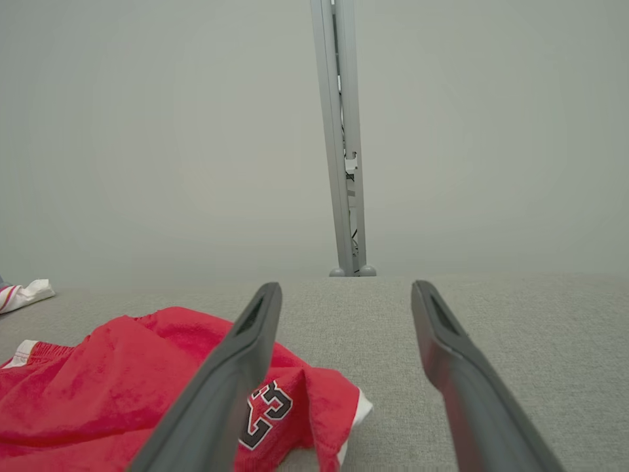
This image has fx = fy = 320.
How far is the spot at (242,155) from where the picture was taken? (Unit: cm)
71 cm
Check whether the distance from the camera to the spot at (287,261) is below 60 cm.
No
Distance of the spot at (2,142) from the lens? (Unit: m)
0.79 m
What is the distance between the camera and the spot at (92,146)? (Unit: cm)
77 cm
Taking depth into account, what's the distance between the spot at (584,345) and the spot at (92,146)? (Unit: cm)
94 cm
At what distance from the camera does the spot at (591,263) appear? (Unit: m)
0.66 m
